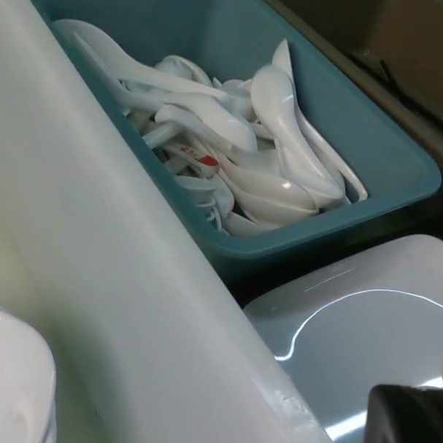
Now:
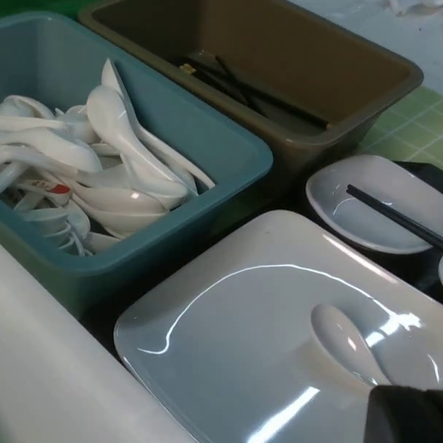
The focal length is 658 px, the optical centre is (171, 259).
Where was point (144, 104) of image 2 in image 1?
[309, 93]
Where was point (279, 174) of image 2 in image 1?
[441, 199]
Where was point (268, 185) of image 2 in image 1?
[422, 207]
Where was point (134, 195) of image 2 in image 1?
[286, 185]
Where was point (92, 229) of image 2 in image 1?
[234, 209]
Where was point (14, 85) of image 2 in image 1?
[176, 44]
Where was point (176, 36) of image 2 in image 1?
[345, 31]
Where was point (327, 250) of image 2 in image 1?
out of view
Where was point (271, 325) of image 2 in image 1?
[396, 354]
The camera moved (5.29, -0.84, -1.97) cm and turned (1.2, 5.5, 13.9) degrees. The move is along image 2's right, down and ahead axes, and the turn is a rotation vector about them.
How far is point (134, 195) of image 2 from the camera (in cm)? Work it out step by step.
In image 1: (286, 185)
Lens distortion: small
Corrected for the turn = (286, 185) rotated by (-1.2, -5.5, -13.9) degrees = (203, 182)
Parallax in x = 203 − 134 = 69 px
Pixels from centre = 203 − 171 = 32 px
Depth = (focal length × move right − pixels from centre × move ahead) / parallax = (658 × 5.29 − 32 × (-1.97)) / 69 = (3480.82 − (-63.04)) / 69 = 3543.86 / 69 = 51.4 cm
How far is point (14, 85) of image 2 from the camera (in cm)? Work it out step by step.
In image 1: (176, 44)
Lens distortion: small
Corrected for the turn = (176, 44) rotated by (-1.2, -5.5, -13.9) degrees = (63, 70)
Parallax in x = 63 − 14 = 49 px
Pixels from centre = 63 − 171 = -108 px
Depth = (focal length × move right − pixels from centre × move ahead) / parallax = (658 × 5.29 − (-108) × (-1.97)) / 49 = (3480.82 − 212.76) / 49 = 3268.06 / 49 = 66.7 cm
